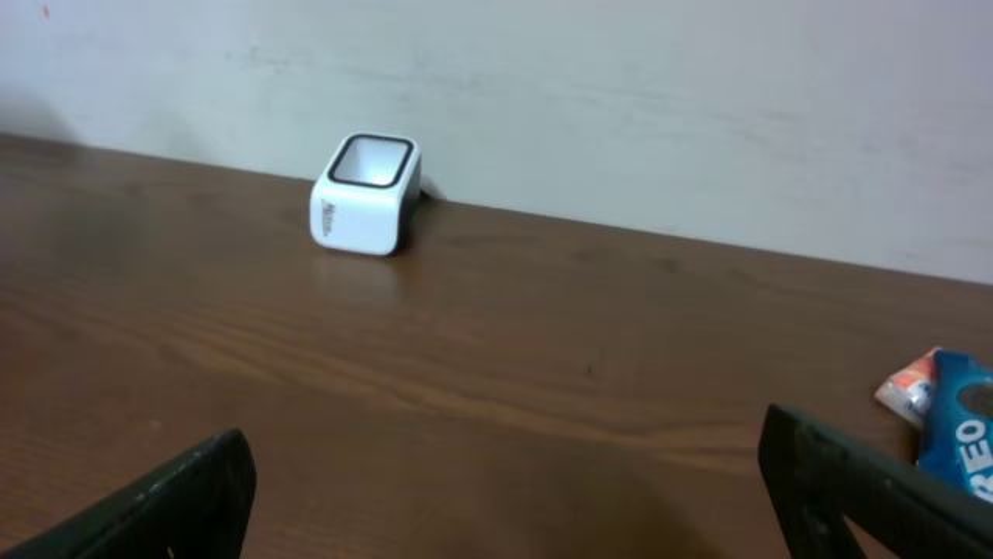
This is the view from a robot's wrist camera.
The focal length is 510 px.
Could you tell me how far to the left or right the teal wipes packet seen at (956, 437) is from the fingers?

right 10.9 in

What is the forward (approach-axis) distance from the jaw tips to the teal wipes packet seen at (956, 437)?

6.4 in

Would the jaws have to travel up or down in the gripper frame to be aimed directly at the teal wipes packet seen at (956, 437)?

down

